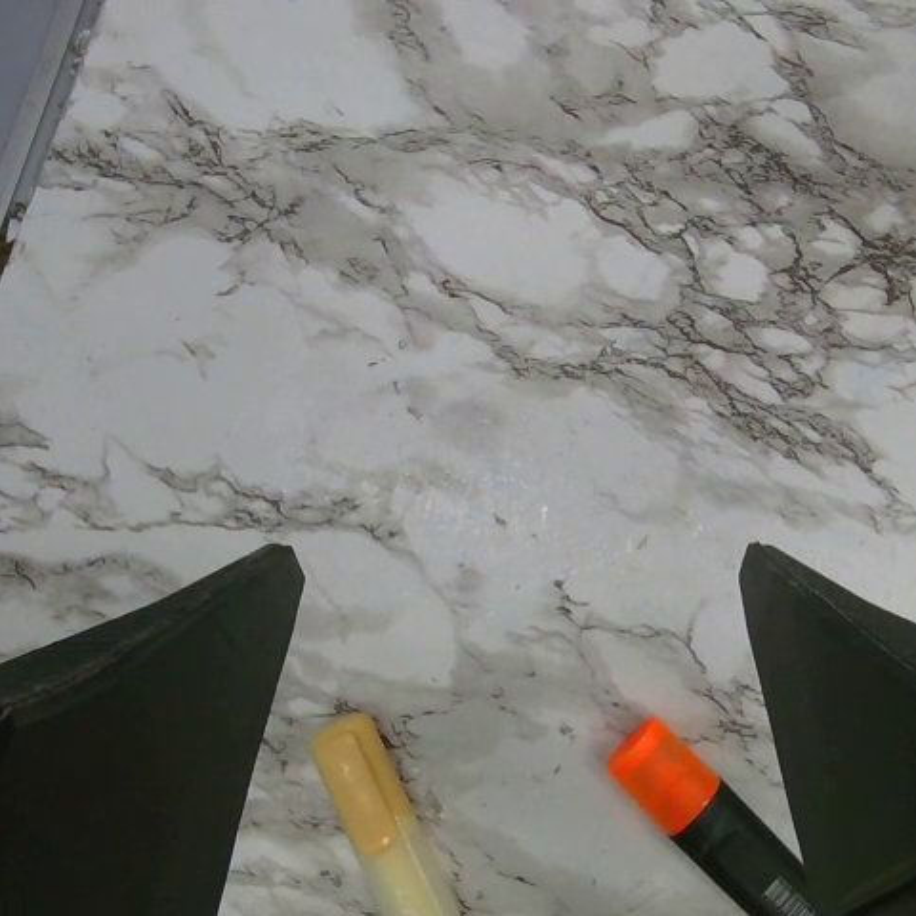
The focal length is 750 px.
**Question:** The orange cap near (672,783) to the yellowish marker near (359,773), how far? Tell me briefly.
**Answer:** distance from the orange cap near (672,783) to the yellowish marker near (359,773) is roughly 10.9 cm

